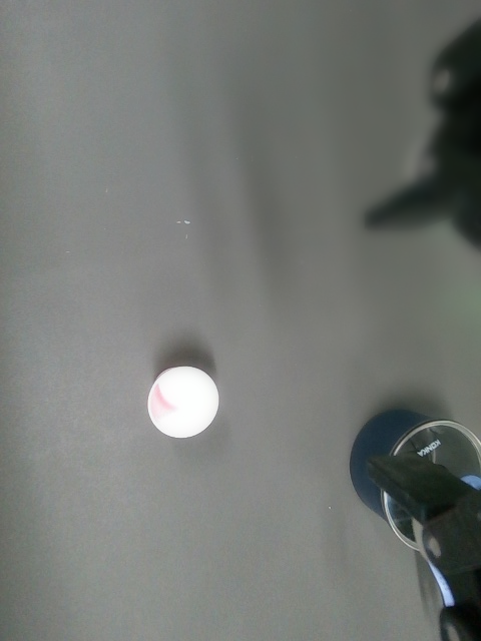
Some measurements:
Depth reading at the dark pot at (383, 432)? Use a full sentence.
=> The dark pot at (383, 432) appears at a camera distance of 536 millimeters.
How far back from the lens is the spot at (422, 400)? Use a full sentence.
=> Judging by eye, the spot at (422, 400) is 604 millimeters from the camera.
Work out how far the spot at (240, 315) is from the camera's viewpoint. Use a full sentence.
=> The spot at (240, 315) sits 521 millimeters from the camera.
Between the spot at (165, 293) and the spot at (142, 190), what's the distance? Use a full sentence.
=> The 3D distance between the spot at (165, 293) and the spot at (142, 190) comes to 131 millimeters.
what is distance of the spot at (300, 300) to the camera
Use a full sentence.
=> The spot at (300, 300) is at a depth of 546 millimeters.
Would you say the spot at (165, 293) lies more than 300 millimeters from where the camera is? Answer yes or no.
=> Yes.
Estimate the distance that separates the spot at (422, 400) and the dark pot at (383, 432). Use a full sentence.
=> The direct distance between the spot at (422, 400) and the dark pot at (383, 432) works out to 114 millimeters.
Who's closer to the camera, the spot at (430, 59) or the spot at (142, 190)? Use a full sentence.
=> Measured from the camera, the closer of the spot at (430, 59) and the spot at (142, 190) is the spot at (142, 190).
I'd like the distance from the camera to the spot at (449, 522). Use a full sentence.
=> The estimated depth of the spot at (449, 522) from the camera is 97 millimeters.
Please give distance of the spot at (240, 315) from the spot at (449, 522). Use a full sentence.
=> The distance of the spot at (240, 315) from the spot at (449, 522) is about 431 millimeters.
